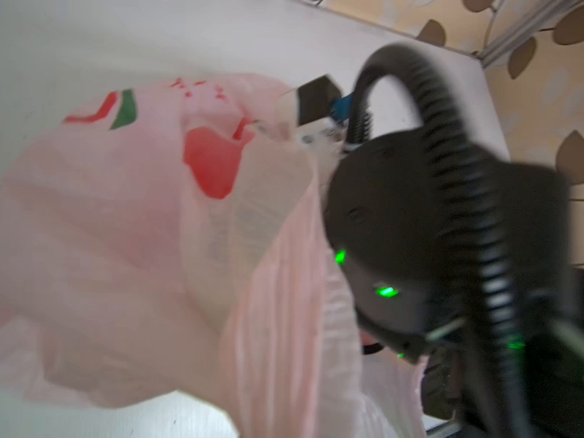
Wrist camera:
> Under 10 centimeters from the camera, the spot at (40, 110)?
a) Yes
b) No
b) No
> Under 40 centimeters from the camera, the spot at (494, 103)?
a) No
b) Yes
a) No
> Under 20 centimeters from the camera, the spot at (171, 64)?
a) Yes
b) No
b) No
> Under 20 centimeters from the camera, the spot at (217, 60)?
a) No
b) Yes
a) No
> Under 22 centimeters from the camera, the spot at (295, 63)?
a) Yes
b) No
b) No
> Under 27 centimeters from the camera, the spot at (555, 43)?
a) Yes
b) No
b) No
